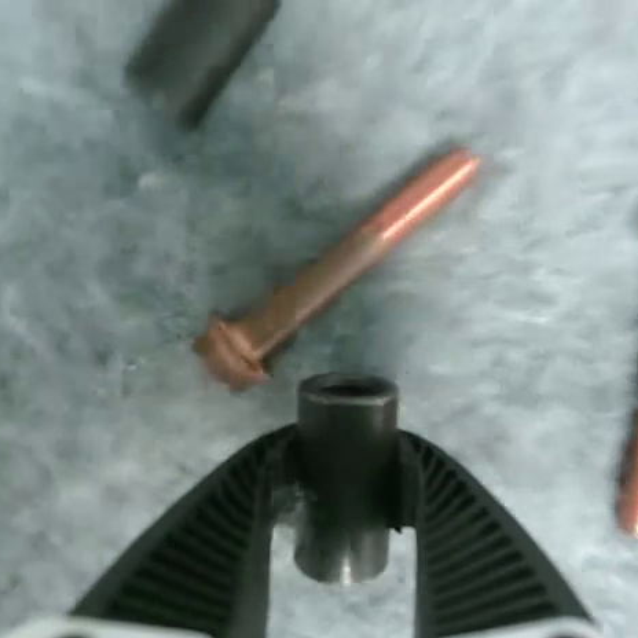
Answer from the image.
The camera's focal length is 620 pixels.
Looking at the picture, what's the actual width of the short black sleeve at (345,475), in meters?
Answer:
I'd estimate 0.019m.
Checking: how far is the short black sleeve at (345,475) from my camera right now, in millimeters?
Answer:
113mm.
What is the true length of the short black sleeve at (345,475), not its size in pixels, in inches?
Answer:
I'd say 1.5in.
